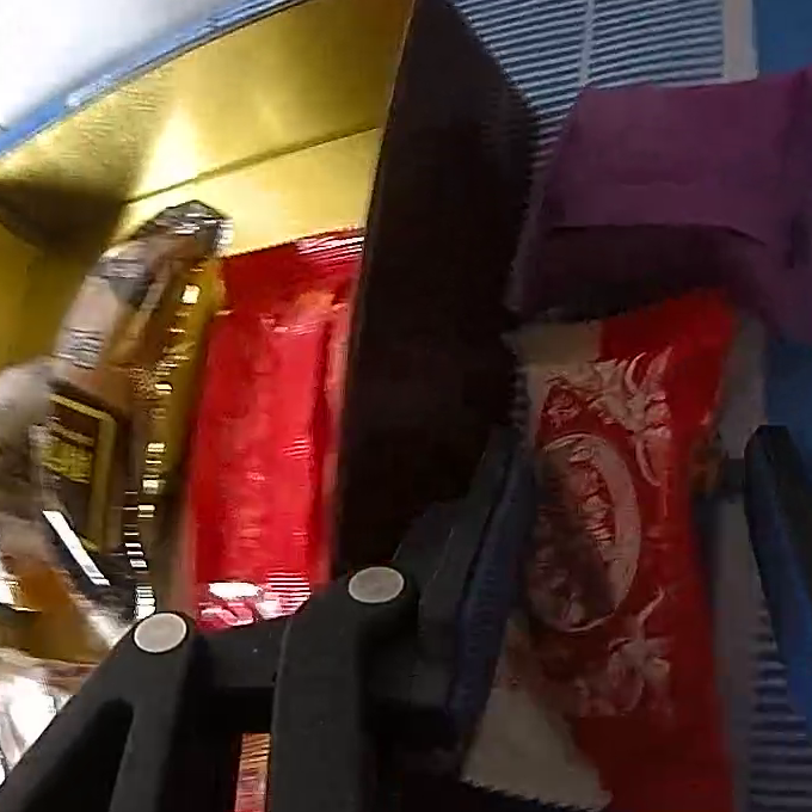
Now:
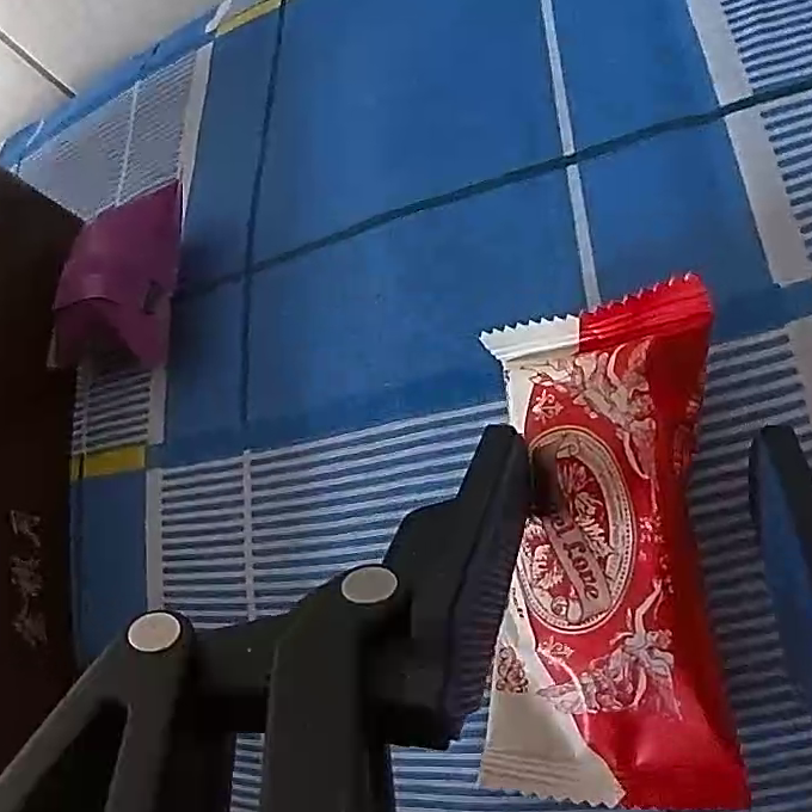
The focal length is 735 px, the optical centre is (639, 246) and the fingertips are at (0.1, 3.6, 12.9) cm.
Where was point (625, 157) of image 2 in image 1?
out of view
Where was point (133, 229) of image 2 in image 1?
[737, 131]
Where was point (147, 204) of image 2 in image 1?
[738, 98]
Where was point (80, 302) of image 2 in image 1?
[669, 227]
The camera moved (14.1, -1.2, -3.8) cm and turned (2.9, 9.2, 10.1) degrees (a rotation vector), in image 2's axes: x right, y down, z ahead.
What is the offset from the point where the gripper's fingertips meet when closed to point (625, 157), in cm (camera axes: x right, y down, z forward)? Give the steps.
In image 1: out of view, so can't triangulate
Depth: about 16.3 cm
Right of the camera = (x - centre x) * depth / focal length = (625 - 639) * 16.3 / 735 = -0.3 cm
Down from the camera = (y - centre y) * depth / focal length = (157 - 246) * 16.3 / 735 = -2.0 cm
Offset = (right, down, depth) - fingertips = (-0.3, -2.0, 16.3) - (0.1, 3.6, 12.9) = (-0.4, -5.6, 3.4) cm
Between the fingers? no
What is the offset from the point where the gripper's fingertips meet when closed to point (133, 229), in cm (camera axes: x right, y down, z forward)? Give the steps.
In image 1: (737, 131)
Lens distortion: too large to triangulate
Depth: about 17.1 cm
Right of the camera: about -14.3 cm
Down from the camera: about -0.5 cm
Offset = (right, down, depth) - fingertips = (-14.3, -0.5, 17.1) - (0.1, 3.6, 12.9) = (-14.4, -4.1, 4.2) cm
Between the fingers? no
